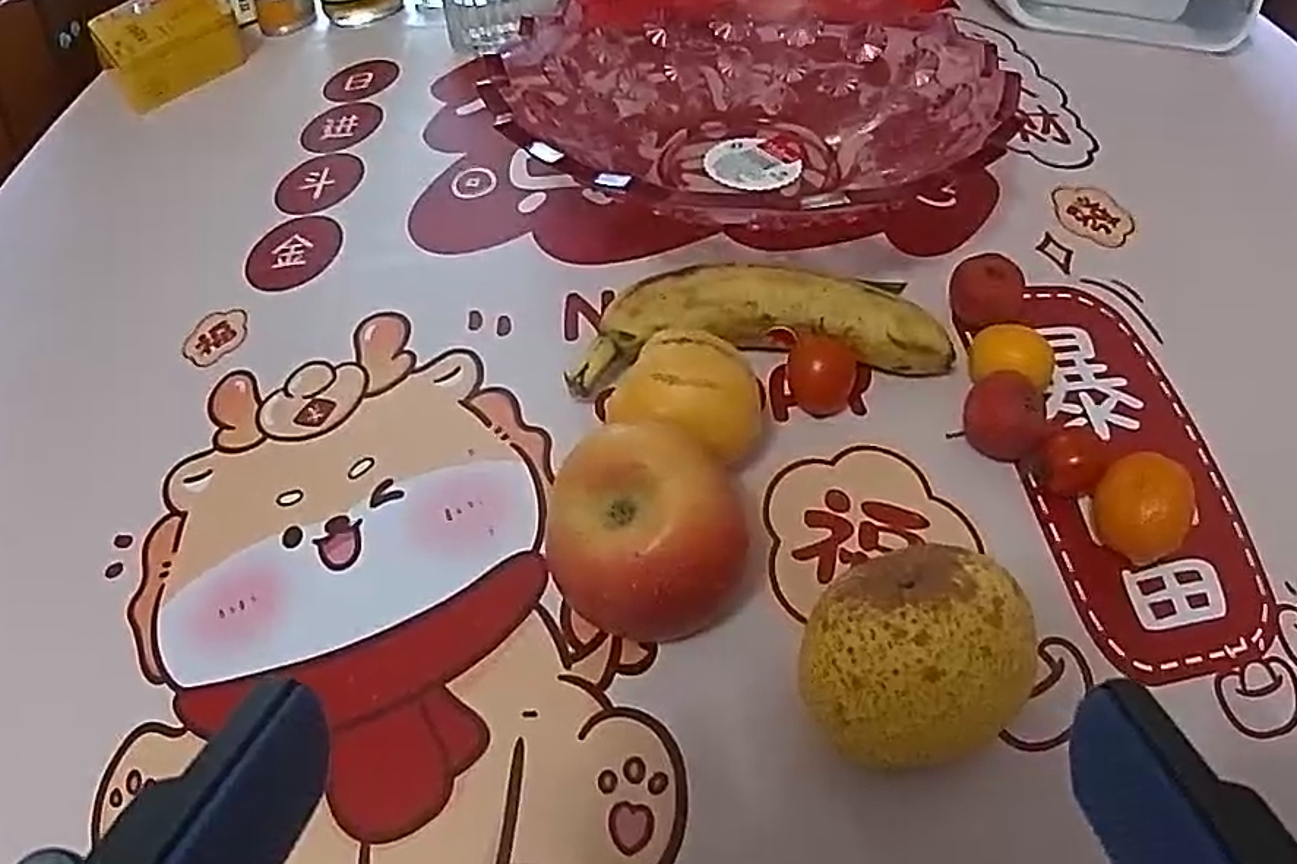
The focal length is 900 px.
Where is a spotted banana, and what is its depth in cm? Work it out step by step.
Location: (769, 315)
Edge pixels: (597, 332), (928, 313)
Apparent size = sqrt((928 - 597)^2 + (332 - 313)^2) = 332 px
Physical size: about 13.7 cm
Distance from the camera = focal length * physical size / apparent size = 900 * 13.7 / 332 = 37.1 cm
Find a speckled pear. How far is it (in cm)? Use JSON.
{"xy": [916, 658], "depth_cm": 23.3}
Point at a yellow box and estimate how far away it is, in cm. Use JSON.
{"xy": [165, 40], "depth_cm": 56.4}
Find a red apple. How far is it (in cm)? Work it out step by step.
Location: (648, 529)
Edge pixels: (649, 423), (649, 643)
Apparent size = 643 - 423 = 220 px
Physical size: about 7.0 cm
Distance from the camera = focal length * physical size / apparent size = 900 * 7.0 / 220 = 28.6 cm
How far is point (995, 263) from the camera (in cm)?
38.4
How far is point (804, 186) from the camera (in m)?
0.47
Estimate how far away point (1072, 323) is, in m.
0.40
